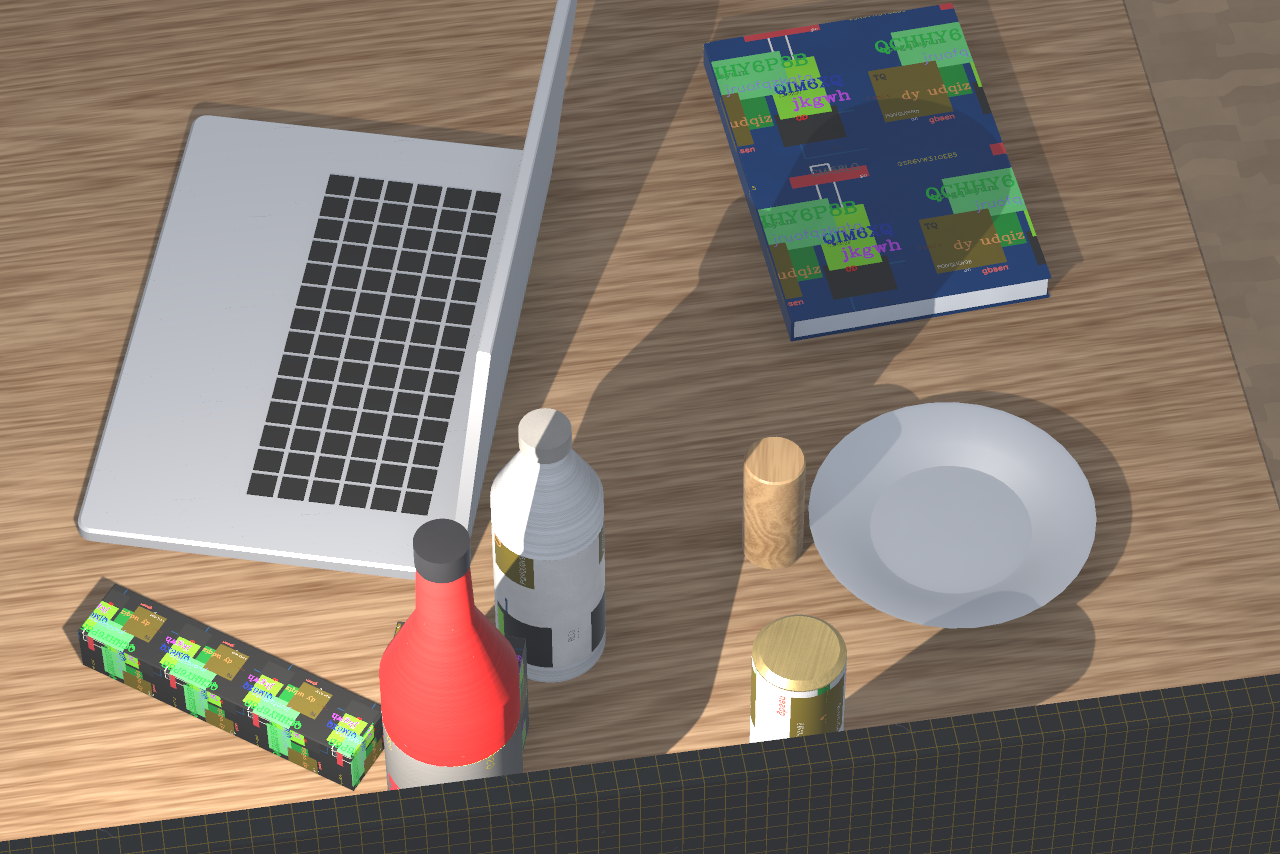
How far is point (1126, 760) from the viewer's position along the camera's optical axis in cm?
234.5

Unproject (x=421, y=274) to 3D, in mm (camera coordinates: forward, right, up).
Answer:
(2999, -137, 96)

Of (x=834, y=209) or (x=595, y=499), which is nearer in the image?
(x=595, y=499)

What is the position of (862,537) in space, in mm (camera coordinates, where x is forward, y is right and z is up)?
(2873, 134, -66)

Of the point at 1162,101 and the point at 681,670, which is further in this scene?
the point at 1162,101

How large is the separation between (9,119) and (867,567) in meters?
0.662

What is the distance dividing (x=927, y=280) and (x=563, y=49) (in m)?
0.282

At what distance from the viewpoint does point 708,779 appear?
90.72 inches

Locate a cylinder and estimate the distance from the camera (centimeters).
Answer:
(773,502), 281.5 centimeters

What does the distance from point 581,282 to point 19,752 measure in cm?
48.6

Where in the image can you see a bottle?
[448, 676]

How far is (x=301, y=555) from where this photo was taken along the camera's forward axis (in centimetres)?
286.0

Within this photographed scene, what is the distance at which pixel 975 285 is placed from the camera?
2982mm

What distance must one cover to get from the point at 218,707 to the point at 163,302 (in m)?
0.324

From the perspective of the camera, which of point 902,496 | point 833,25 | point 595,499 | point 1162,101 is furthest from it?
point 1162,101

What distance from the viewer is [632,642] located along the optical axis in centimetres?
283.2

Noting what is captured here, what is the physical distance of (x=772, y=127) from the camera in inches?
120.77

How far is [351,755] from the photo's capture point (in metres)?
2.739

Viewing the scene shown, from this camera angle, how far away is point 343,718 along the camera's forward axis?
2.755 metres
